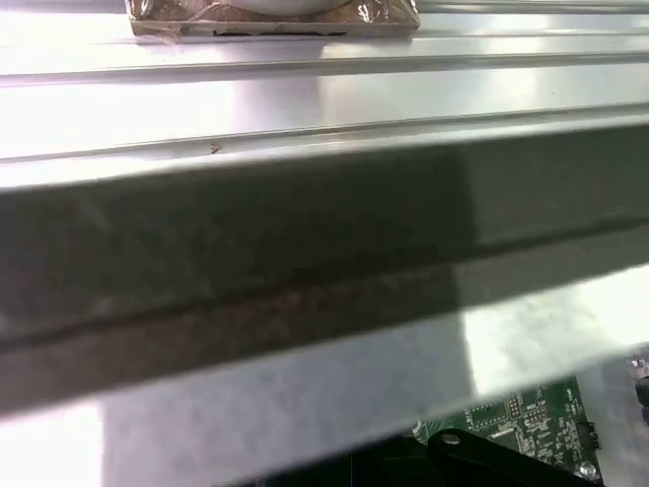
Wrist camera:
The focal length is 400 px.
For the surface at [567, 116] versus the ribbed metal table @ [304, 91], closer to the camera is the ribbed metal table @ [304, 91].
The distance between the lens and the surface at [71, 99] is 19.0 cm.
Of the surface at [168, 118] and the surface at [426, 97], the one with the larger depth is the surface at [426, 97].
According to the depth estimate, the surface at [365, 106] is 23.1 cm from the camera.
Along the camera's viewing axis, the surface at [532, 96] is 26.2 cm out.
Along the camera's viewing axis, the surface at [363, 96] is 23.2 cm out.
